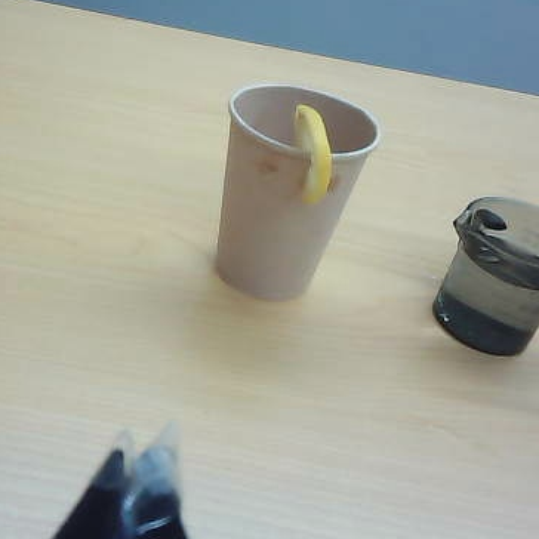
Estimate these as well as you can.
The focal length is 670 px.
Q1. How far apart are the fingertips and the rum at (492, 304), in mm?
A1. 280 millimetres.

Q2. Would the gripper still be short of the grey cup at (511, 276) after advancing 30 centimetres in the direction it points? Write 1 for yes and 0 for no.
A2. 0

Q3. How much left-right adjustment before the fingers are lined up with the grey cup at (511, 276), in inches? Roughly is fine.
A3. 6 inches to the right.

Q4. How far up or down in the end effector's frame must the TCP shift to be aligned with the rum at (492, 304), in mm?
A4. 121 millimetres down.

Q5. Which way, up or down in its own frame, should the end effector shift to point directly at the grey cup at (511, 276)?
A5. Down.

